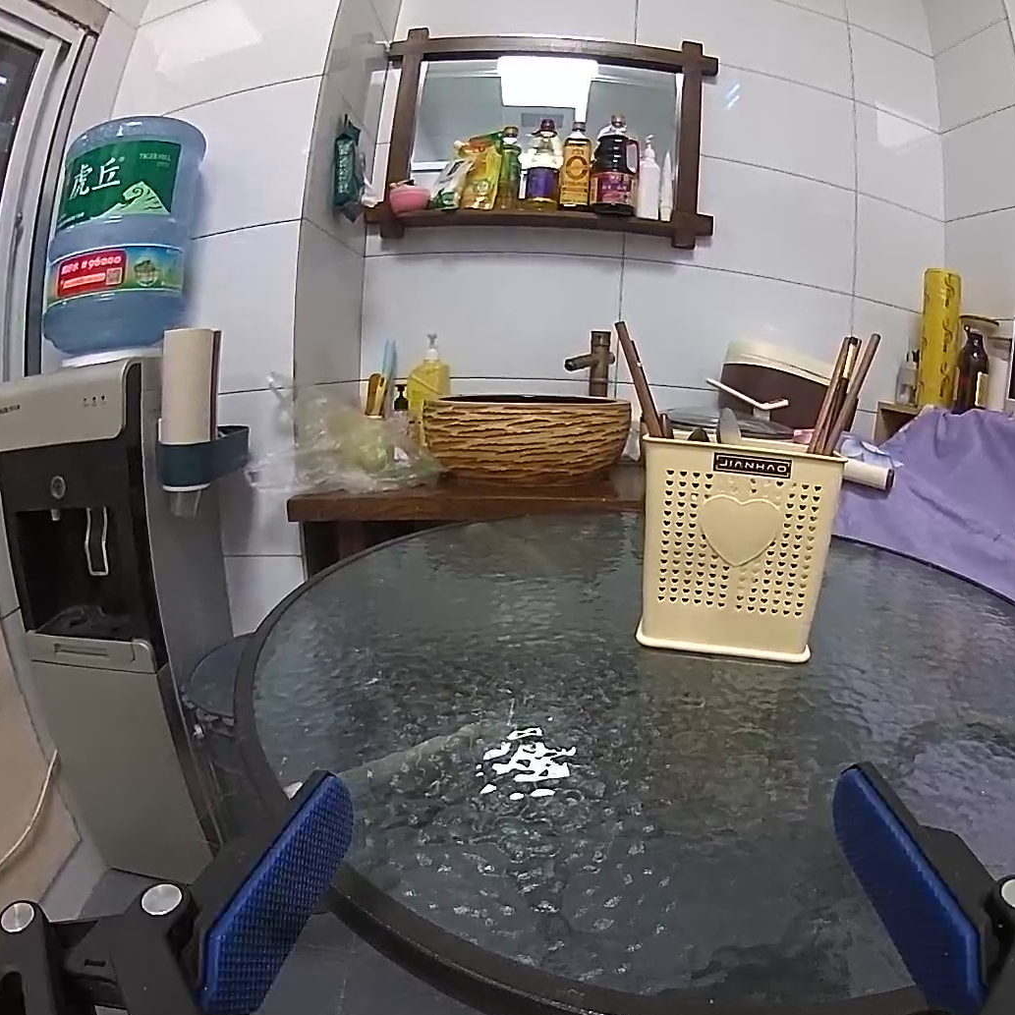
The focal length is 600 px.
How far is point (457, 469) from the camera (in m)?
0.99
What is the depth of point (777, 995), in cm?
17.9
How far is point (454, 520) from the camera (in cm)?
92.9
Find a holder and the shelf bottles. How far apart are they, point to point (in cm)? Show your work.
Holder: at (739, 552), depth ~ 41.3 cm
Shelf bottles: at (575, 173), depth ~ 106.1 cm
Difference in the image plane ~ 89.1 cm
Depth difference = 106.1 - 41.3 = 64.8 cm
Straight-line distance = sqrt(difference in the image plane**2 + depth difference**2) = sqrt(89.1**2 + 64.8**2) = 110.2 cm
